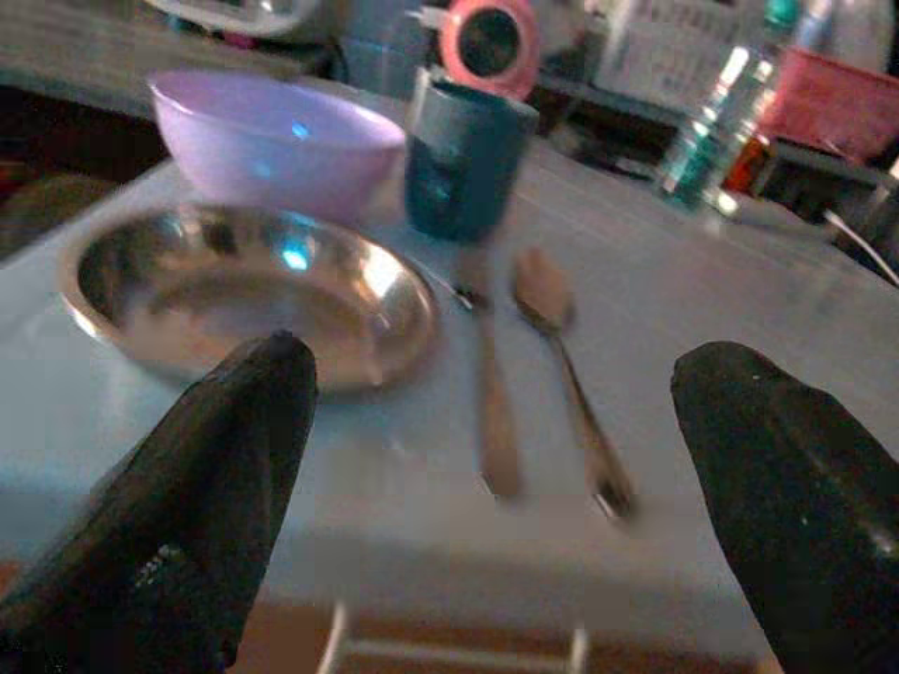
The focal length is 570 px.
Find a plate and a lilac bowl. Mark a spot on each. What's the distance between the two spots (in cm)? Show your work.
Plate: pixel (179, 284), depth ≈ 24.3 cm
Lilac bowl: pixel (260, 141), depth ≈ 27.0 cm
Difference across the image ≈ 7.5 cm
Depth difference = 27.0 − 24.3 = 2.7 cm
Total distance = √(difference across the image² + depth difference²) = √(7.5² + 2.7²) = 8.0 cm
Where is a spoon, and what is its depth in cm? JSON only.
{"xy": [544, 298], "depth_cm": 32.1}
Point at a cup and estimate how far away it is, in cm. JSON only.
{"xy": [469, 134], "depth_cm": 33.1}
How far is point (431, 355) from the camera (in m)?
0.252
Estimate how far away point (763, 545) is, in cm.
7.4
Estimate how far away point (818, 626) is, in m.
0.066
